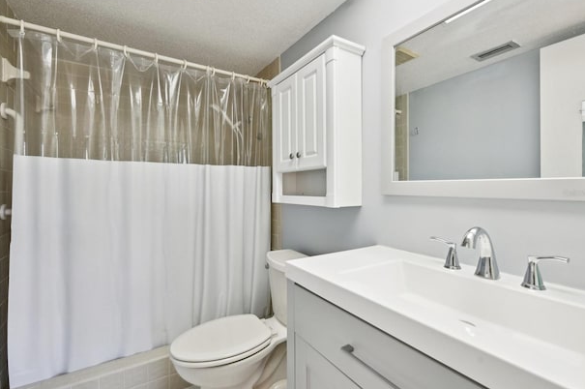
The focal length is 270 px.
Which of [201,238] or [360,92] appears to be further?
[201,238]

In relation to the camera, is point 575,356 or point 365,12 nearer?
point 575,356

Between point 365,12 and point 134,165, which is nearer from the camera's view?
point 365,12

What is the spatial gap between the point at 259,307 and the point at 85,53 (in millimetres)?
1854

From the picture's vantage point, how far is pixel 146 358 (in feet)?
4.93

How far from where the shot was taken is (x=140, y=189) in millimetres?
1549

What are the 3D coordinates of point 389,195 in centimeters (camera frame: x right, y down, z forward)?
(42, 1, 118)

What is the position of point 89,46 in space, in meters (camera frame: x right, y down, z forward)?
(-1.09, -0.79, 1.42)

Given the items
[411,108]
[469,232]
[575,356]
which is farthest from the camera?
[411,108]

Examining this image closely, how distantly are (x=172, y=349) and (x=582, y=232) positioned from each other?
1532 mm

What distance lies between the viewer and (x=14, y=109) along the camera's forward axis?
4.23 feet

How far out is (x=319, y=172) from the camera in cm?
149

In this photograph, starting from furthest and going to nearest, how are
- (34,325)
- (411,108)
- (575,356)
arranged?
1. (34,325)
2. (411,108)
3. (575,356)

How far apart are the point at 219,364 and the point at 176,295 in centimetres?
63

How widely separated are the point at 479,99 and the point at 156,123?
1.61m

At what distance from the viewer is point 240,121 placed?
1867 millimetres

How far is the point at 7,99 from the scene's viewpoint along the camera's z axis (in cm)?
134

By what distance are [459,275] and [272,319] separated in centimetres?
110

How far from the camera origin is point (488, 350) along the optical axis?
445mm

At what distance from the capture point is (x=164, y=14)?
1.49 meters

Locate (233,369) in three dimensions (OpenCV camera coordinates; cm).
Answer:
(-27, 79, 122)

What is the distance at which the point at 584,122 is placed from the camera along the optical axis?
2.29ft

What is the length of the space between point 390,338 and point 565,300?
1.37ft
